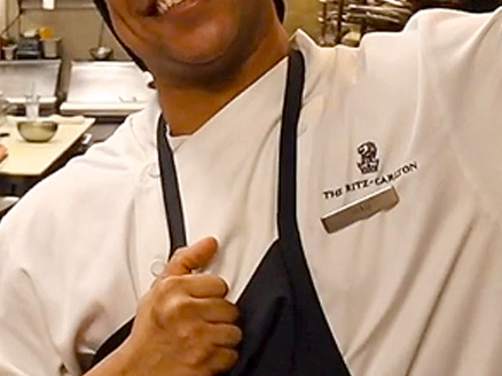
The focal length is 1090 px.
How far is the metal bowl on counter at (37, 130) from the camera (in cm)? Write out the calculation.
Edges: (16, 129), (58, 129)
Actual size ~ 21.5 cm
Apparent size = 58 - 16 = 42 px
Depth = focal length * actual size / apparent size = 1090 * 21.5 / 42 = 558.0 cm
